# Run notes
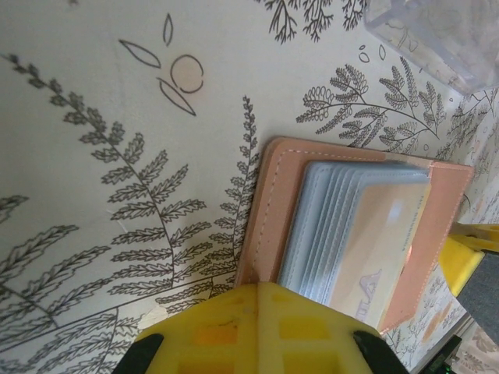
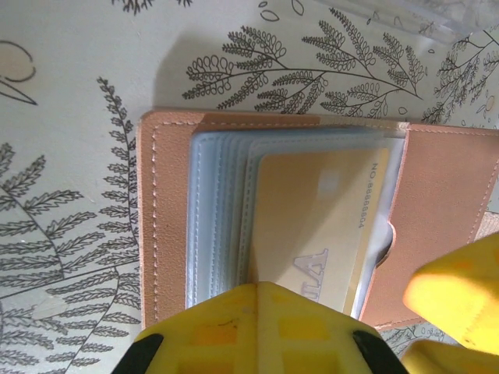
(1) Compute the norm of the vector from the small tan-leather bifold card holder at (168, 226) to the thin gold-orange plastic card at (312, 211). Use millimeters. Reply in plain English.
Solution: Around 44mm.
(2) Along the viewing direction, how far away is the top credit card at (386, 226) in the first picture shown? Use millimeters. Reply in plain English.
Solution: Its depth is about 112mm.
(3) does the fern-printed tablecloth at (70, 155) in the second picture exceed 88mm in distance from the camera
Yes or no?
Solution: no
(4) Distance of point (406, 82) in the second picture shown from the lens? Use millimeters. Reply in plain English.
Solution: 126mm from the camera.
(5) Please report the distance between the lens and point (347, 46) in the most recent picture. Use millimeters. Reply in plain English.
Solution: Close to 102mm.
